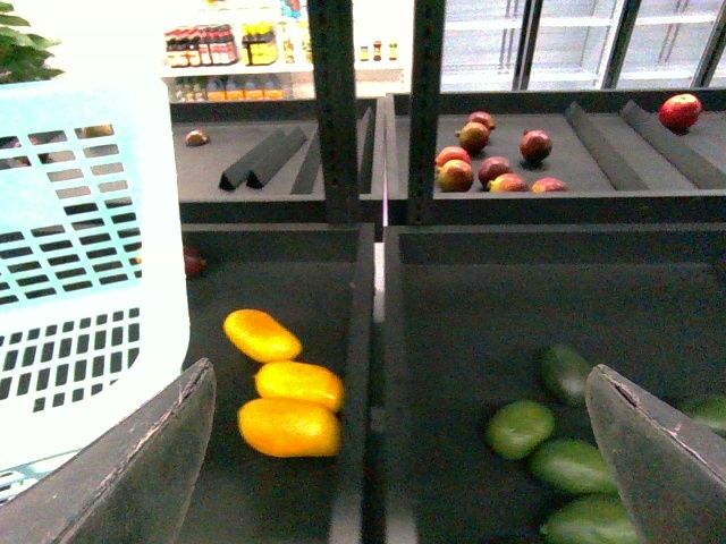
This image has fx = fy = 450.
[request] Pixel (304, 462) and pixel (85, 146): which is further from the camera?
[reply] It would be pixel (304, 462).
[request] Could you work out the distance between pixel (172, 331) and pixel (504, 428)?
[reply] My estimate is 398 mm.
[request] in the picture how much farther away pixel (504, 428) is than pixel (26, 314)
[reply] Estimated 84 mm.
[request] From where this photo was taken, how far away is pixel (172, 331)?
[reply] 217 mm or so.
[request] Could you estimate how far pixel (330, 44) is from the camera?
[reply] I'd estimate 604 mm.
